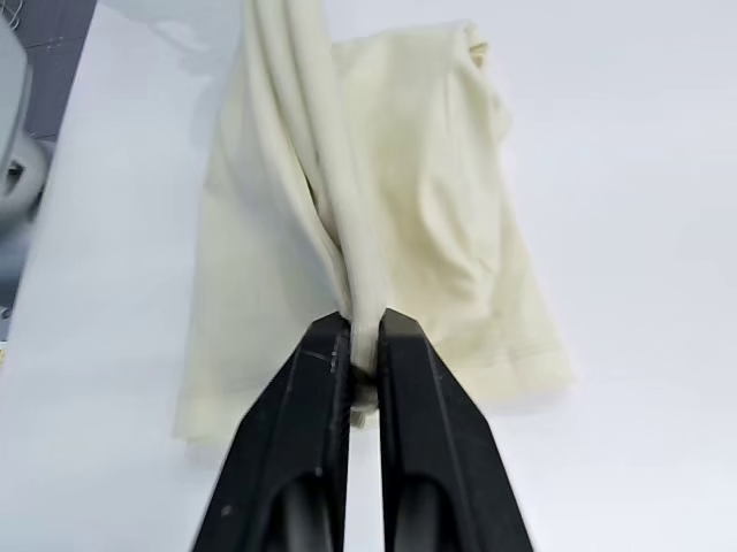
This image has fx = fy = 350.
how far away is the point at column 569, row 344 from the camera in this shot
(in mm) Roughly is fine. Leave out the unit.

176

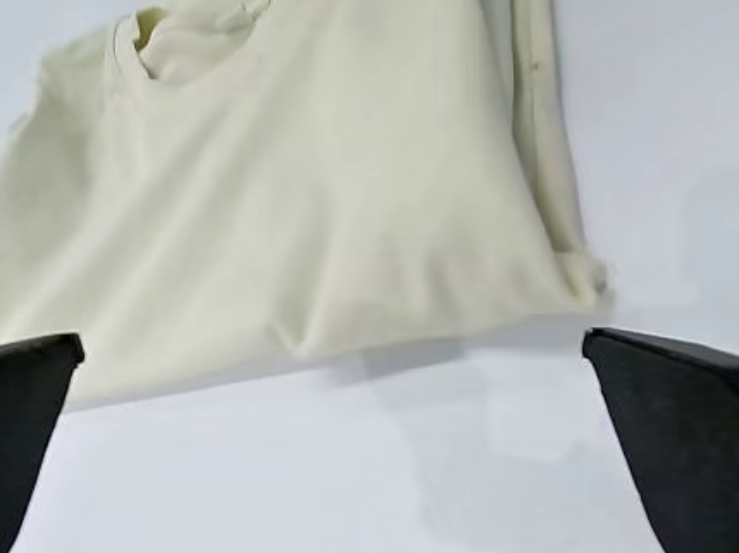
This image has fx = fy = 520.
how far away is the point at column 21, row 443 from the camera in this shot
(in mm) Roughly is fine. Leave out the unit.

80

